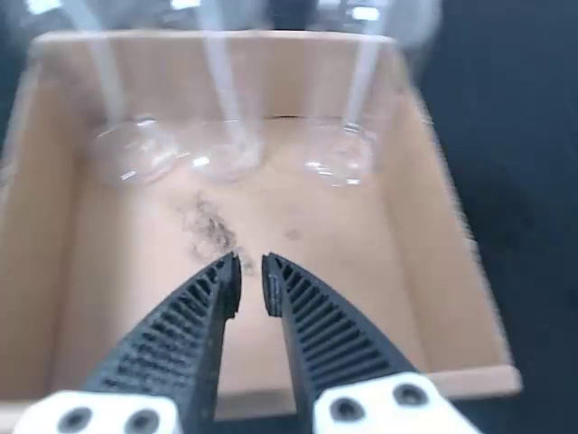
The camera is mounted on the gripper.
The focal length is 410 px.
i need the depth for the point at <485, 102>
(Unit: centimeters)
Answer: around 23.3 cm
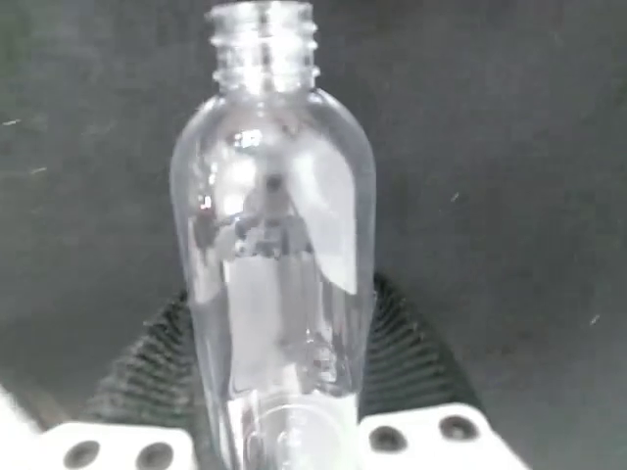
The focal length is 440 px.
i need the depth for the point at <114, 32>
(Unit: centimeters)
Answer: around 10.5 cm
